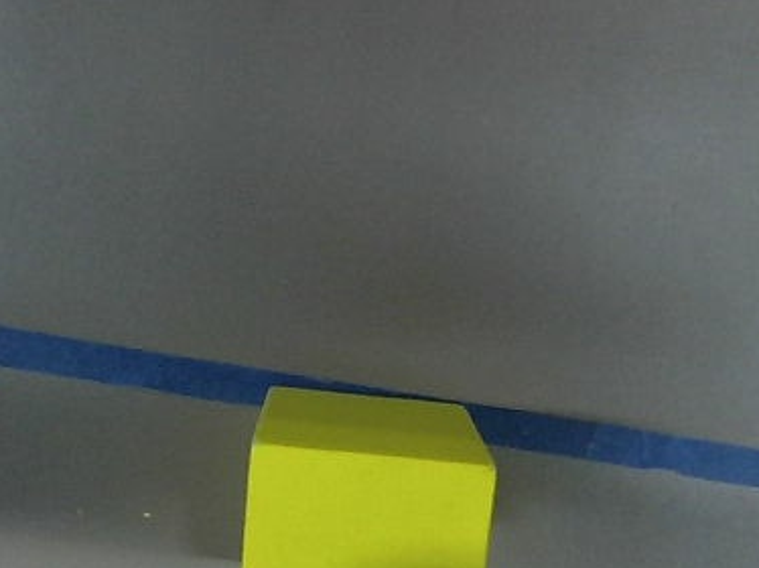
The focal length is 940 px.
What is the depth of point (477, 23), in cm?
21.7
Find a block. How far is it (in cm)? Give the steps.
Position in the image: (366, 538)
Opposite edges: (244, 526), (487, 548)
Size in pixels = sqrt((487 - 244)^2 + (548 - 526)^2) = 244 px
Physical size ≈ 4.7 cm
Depth = focal length * physical size / size in pixels = 940 * 4.7 / 244 = 18.1 cm
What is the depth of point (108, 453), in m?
0.238
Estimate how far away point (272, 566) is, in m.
0.183
